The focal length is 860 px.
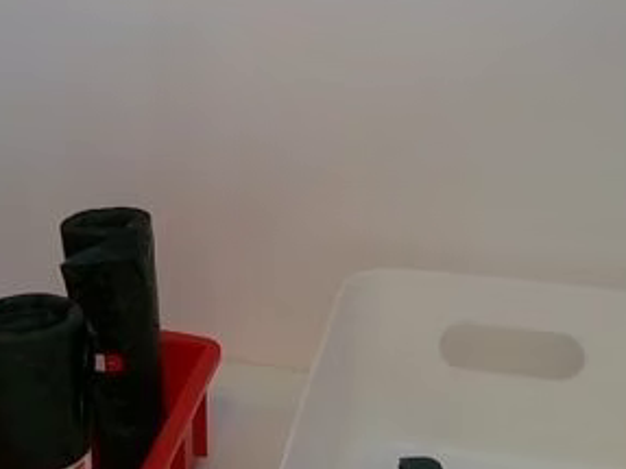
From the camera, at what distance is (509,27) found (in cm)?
50.3

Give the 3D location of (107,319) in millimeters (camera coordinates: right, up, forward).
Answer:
(-105, -44, 433)

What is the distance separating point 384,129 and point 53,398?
28.5 cm

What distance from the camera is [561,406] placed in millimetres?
513

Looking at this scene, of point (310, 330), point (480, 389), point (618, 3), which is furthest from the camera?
point (310, 330)

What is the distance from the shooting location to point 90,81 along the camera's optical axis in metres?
0.561

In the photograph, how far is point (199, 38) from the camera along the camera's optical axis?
0.538 metres

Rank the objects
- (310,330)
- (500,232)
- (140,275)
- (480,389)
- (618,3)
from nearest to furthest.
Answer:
(140,275) → (618,3) → (480,389) → (500,232) → (310,330)

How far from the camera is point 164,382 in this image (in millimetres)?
504

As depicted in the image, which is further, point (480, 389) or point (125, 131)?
point (125, 131)

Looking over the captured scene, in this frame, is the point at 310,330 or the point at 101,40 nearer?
the point at 101,40

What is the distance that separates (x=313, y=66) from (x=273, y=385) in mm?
222

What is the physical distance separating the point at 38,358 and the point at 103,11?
0.289 meters

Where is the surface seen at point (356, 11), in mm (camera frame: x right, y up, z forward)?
(25, 132, 514)

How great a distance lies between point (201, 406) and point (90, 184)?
18.7 cm

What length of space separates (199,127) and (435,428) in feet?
0.789

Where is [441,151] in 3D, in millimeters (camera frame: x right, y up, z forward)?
(77, 51, 541)

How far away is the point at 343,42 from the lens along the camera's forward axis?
523 millimetres

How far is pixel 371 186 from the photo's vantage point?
0.559 meters

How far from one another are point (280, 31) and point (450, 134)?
0.396ft

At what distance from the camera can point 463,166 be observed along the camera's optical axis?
54.3 centimetres

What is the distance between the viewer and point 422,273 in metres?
0.499

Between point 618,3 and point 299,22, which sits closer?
point 618,3
